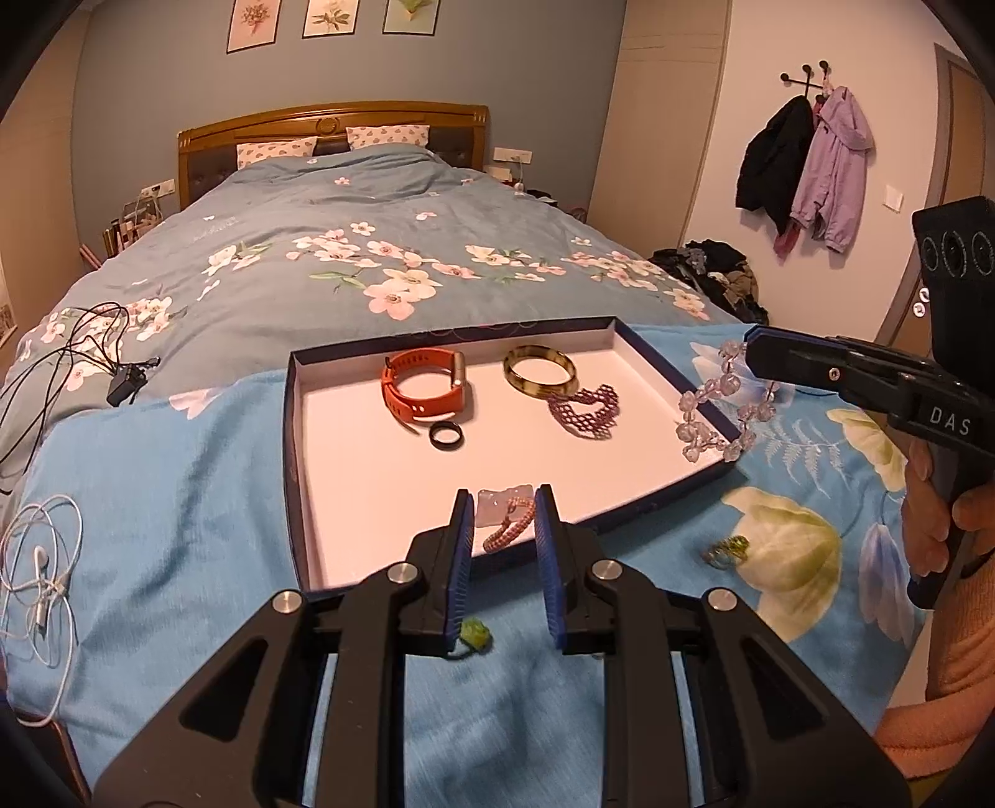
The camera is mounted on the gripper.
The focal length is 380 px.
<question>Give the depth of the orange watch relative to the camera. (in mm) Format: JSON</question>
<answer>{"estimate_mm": 245}</answer>
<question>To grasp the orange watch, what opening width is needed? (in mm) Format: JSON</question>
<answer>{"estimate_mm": 58}</answer>
